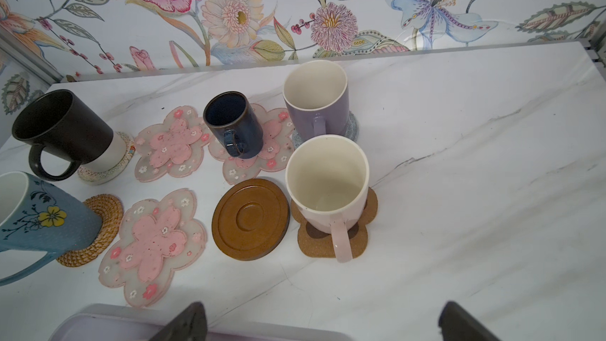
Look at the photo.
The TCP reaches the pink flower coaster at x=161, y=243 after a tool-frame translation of 22cm left, 14cm down and 20cm forward.
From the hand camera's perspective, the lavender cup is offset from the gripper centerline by 5cm up.
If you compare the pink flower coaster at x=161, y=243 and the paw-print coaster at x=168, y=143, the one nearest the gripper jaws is the pink flower coaster.
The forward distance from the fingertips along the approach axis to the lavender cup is 30cm.
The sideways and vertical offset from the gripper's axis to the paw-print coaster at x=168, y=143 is 27cm left and 5cm down.
